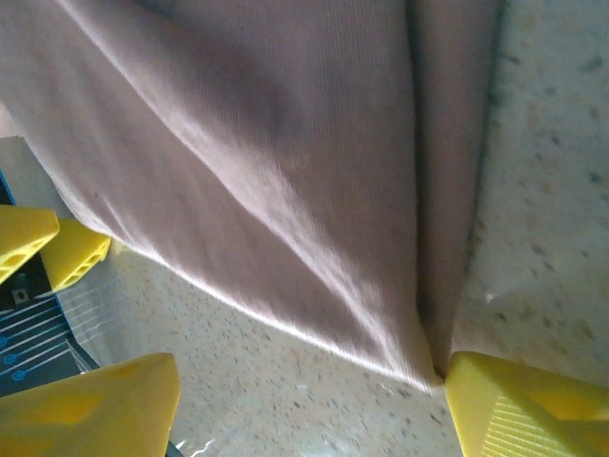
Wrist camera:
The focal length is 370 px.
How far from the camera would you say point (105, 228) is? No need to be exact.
It's 17 centimeters away.
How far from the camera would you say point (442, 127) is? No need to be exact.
It's 8 centimeters away.
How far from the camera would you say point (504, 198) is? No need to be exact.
It's 8 centimeters away.
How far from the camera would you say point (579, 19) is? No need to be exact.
It's 6 centimeters away.
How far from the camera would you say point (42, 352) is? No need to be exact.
It's 68 centimeters away.
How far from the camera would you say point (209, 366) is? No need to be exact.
It's 23 centimeters away.
